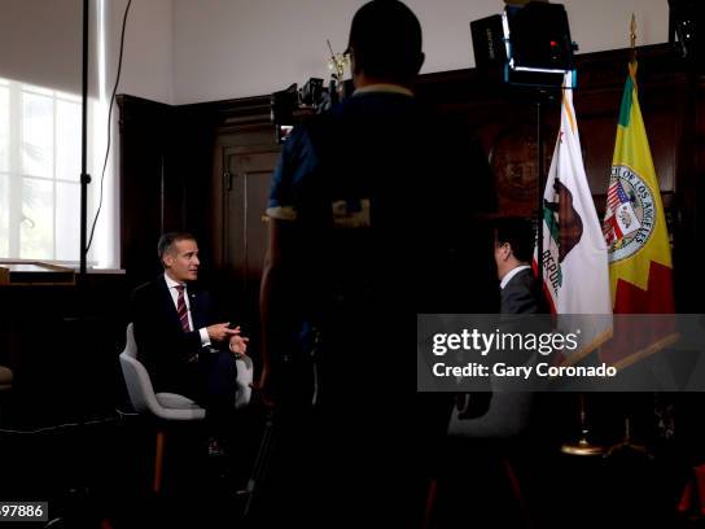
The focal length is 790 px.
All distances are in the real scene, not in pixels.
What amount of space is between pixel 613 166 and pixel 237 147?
289 cm

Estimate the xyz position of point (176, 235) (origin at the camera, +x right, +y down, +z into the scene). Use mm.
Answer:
(-918, -152, 4118)

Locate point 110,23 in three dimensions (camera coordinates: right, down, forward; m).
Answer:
(-1.74, -1.73, 5.65)

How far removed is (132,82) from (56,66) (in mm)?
632

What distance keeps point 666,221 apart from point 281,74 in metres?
2.88

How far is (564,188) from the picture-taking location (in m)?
4.11

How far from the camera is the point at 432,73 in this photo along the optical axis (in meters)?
5.16

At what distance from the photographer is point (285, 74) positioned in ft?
18.8

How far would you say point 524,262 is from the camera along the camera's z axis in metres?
3.44

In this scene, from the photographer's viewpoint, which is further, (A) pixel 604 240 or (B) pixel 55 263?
(B) pixel 55 263

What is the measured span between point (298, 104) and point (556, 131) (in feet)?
5.65

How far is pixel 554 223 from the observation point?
13.5ft

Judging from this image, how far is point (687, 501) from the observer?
3160 mm

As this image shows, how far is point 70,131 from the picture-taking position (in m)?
5.47

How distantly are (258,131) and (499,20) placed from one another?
9.49 feet

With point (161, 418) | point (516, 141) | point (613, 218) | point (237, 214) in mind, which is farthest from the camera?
point (237, 214)

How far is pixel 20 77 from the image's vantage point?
510cm

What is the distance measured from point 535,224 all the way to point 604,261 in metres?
0.50

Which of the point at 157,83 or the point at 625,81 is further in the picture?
the point at 157,83

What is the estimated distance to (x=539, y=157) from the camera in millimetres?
3008

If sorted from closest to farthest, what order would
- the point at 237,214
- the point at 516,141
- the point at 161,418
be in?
the point at 161,418 → the point at 516,141 → the point at 237,214

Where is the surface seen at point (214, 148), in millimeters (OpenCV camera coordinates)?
(-1062, -892, 6062)

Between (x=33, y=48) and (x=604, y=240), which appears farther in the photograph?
(x=33, y=48)
